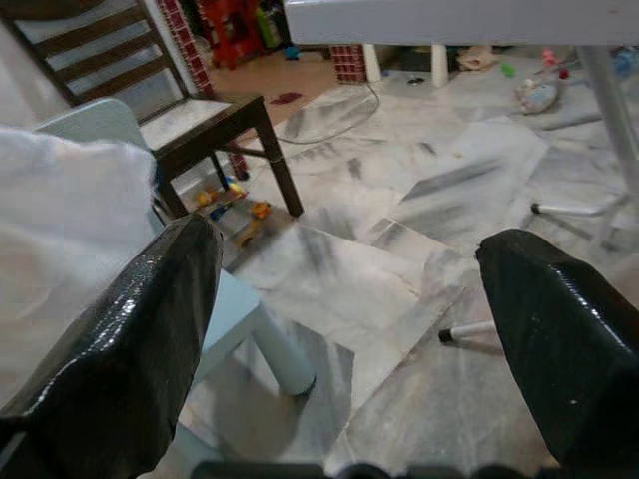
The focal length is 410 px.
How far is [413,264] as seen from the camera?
1.089 metres

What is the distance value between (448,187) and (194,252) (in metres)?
1.299

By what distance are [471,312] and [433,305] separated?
0.087 m

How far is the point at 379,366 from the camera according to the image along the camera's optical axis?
90.1 centimetres

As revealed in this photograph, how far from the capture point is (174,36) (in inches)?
54.35

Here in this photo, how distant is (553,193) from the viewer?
1.153m

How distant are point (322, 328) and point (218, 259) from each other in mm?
939

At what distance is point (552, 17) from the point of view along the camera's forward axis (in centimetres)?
27.5

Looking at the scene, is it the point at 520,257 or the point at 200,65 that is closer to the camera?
the point at 520,257

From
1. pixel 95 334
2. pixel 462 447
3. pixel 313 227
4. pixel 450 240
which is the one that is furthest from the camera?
pixel 313 227

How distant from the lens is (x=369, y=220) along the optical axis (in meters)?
1.273

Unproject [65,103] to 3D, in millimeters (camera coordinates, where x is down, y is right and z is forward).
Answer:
(-407, -778, 1243)

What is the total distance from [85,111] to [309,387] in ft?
2.325

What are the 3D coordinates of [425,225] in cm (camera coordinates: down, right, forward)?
(-3.2, 31.1, 119.1)

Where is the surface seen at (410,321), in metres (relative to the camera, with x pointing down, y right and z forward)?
(0.203, 0.216, 0.964)

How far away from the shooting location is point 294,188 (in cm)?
133.2

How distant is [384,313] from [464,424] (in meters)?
0.306

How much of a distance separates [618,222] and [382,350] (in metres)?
0.665

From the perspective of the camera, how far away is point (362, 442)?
79.5 centimetres

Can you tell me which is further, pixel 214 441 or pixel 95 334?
pixel 214 441

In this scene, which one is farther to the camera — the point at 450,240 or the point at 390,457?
the point at 450,240

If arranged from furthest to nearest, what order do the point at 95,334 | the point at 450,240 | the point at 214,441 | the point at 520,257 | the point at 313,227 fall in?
the point at 313,227 → the point at 450,240 → the point at 214,441 → the point at 520,257 → the point at 95,334

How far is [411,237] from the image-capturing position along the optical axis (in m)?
1.171
